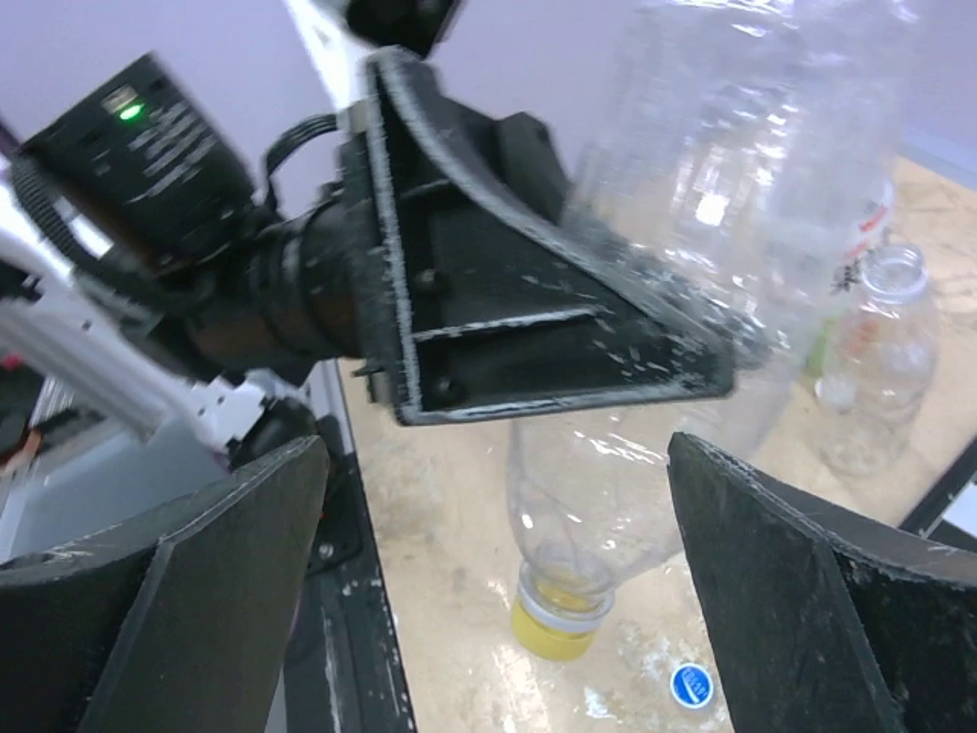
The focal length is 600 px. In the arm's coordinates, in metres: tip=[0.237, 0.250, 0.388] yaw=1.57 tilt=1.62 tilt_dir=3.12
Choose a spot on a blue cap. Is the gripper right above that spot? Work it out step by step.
Blue cap: at (693, 687)
Where the gripper would land: below the picture
Error right in the picture ≈ 0.013 m
Error up in the picture ≈ 0.034 m
Picture right, in the arm's axes = (cos(yaw), sin(yaw)) = (cos(1.57), sin(1.57)) = (0.001, 1.000)
Picture up, in the arm's axes = (-sin(yaw), cos(yaw)) = (-1.000, 0.001)
Move = error right × picture right + error up × picture up = 0.013 × (0.001, 1.000) + 0.034 × (-1.000, 0.001) = (-0.034, 0.013) m
New position = tip + move = (0.237, 0.250) + (-0.034, 0.013) = (0.203, 0.263) m
Distance to move = √((-0.034)² + 0.013²) = 0.036 m
Lined up (within 0.02 m)? 0.036 ≥ 0.02, so no
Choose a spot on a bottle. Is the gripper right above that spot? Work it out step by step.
Bottle: at (883, 347)
Where the gripper would land: below the picture
Error right in the picture ≈ 0.174 m
Error up in the picture ≈ 0.171 m
Picture right, in the arm's axes = (cos(yaw), sin(yaw)) = (cos(1.57), sin(1.57)) = (0.001, 1.000)
Picture up, in the arm's axes = (-sin(yaw), cos(yaw)) = (-1.000, 0.001)
Move = error right × picture right + error up × picture up = 0.174 × (0.001, 1.000) + 0.171 × (-1.000, 0.001) = (-0.171, 0.174) m
New position = tip + move = (0.237, 0.250) + (-0.171, 0.174) = (0.066, 0.424) m
Distance to move = √((-0.171)² + 0.174²) = 0.244 m
Lined up (within 0.02 m)? 0.244 ≥ 0.02, so no
